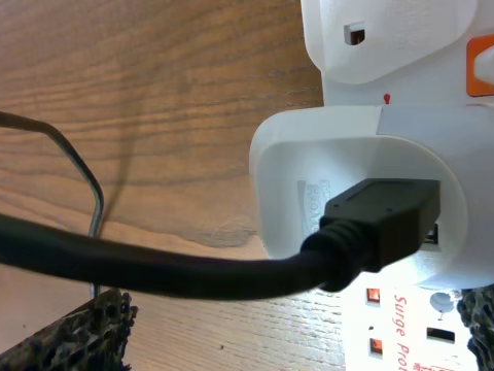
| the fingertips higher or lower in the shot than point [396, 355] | higher |
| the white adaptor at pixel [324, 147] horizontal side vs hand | right |
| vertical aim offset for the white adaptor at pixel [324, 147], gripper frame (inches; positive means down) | -1.8 |
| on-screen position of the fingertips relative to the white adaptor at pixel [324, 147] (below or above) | below |
